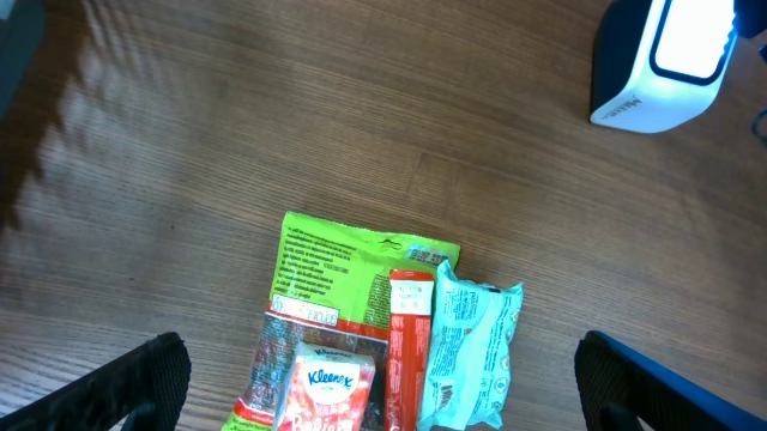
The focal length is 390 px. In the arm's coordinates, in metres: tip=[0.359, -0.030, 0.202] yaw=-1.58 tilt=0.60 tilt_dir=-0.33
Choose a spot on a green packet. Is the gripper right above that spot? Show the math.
Green packet: pixel (337, 258)
Spot straight below the gripper: (326, 290)
Gap right in the image ≈ 0.008 m
Gap up in the image ≈ 0.024 m
Image right, in the arm's axes = (cos(yaw), sin(yaw)) = (cos(-1.58), sin(-1.58)) = (-0.009, -1.000)
Image up, in the arm's axes = (-sin(yaw), cos(yaw)) = (1.000, -0.009)
Move = gap right × image right + gap up × image up = 0.008 × (-0.009, -1.000) + 0.024 × (1.000, -0.009) = (0.024, -0.008) m
New position = tip + move = (0.359, -0.030) + (0.024, -0.008) = (0.383, -0.038) m
Distance to move = √(0.024² + (-0.008)²) = 0.025 m
Lined up (within 0.02 m)? 0.025 ≥ 0.02, so no
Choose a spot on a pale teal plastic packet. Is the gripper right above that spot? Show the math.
Pale teal plastic packet: pixel (467, 383)
Spot straight below the gripper: (326, 290)
Gap right in the image ≈ 0.108 m
Gap up in the image ≈ -0.069 m
Image right, in the arm's axes = (cos(yaw), sin(yaw)) = (cos(-1.58), sin(-1.58)) = (-0.009, -1.000)
Image up, in the arm's axes = (-sin(yaw), cos(yaw)) = (1.000, -0.009)
Move = gap right × image right + gap up × image up = 0.108 × (-0.009, -1.000) + (-0.069) × (1.000, -0.009) = (-0.070, -0.107) m
New position = tip + move = (0.359, -0.030) + (-0.070, -0.107) = (0.289, -0.137) m
Distance to move = √((-0.070)² + (-0.107)²) = 0.128 m
Lined up (within 0.02 m)? 0.128 ≥ 0.02, so no
